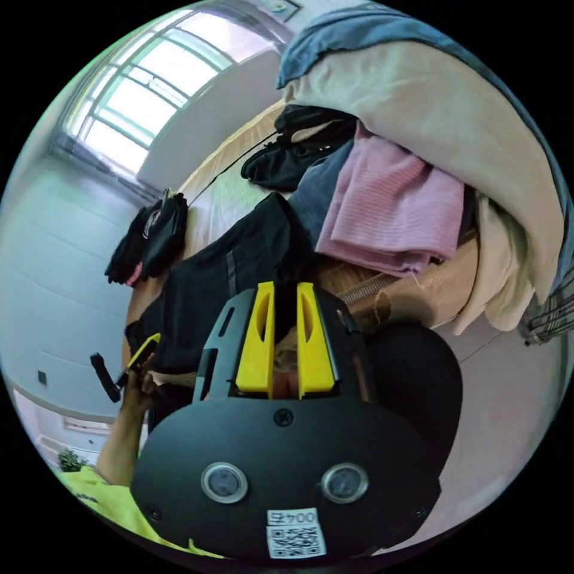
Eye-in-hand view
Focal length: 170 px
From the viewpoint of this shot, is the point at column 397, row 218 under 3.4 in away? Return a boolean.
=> false
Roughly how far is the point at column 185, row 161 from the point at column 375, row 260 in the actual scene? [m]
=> 2.298 m
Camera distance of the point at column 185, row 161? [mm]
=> 1353 mm
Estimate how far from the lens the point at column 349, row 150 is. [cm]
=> 18.1 cm
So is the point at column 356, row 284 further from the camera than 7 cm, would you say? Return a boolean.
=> true
